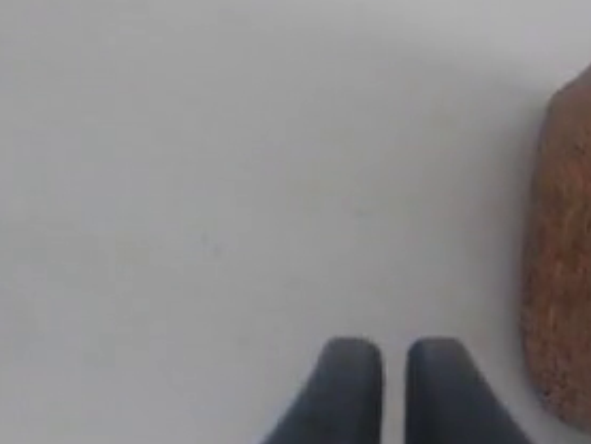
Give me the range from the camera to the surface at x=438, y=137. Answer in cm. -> Roughly 47.6 centimetres.
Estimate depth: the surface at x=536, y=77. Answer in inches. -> Roughly 20.3 inches.
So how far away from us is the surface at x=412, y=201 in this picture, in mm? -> Roughly 456 millimetres.
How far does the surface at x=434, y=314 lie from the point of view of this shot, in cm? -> Roughly 43.7 centimetres.
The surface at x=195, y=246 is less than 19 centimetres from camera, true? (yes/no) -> No.
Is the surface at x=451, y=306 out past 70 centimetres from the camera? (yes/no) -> No.
